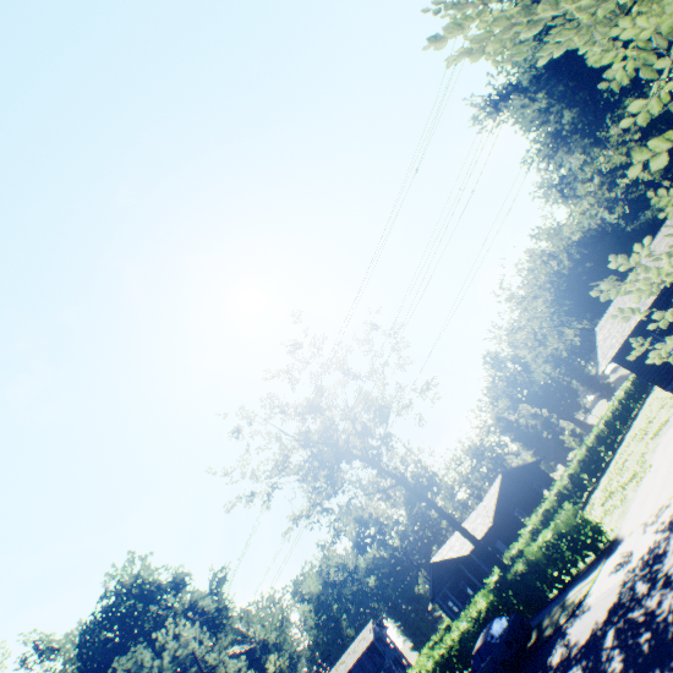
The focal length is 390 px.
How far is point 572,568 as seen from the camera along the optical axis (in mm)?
20070

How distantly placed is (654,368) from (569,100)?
98.9ft

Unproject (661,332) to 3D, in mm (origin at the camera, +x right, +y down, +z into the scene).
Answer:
(20468, -356, 24107)

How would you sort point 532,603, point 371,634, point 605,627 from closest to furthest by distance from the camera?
point 605,627, point 532,603, point 371,634

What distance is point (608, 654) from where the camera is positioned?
10675 mm

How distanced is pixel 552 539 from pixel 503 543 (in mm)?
23696

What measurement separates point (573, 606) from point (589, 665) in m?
5.47

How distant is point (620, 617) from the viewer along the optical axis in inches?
452

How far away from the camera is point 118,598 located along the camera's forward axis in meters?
38.0

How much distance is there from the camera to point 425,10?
1.97 metres

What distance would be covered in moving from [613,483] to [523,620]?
1376 cm

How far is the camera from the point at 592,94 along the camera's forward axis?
3781 cm

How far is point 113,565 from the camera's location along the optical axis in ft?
135

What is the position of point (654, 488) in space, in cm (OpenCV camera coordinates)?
(1400, 662, 1720)

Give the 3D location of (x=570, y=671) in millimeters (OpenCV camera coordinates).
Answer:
(7139, 10088, 12190)

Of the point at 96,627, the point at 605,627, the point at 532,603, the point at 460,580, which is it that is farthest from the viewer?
the point at 460,580

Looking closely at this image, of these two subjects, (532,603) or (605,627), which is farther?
(532,603)

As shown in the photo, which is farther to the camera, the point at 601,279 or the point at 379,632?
the point at 379,632

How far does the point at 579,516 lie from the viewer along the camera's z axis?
733 inches

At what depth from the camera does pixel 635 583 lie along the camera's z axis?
12133 mm

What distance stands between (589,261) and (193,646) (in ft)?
189

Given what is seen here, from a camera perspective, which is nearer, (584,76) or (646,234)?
(584,76)

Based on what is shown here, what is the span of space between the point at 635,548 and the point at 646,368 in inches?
629
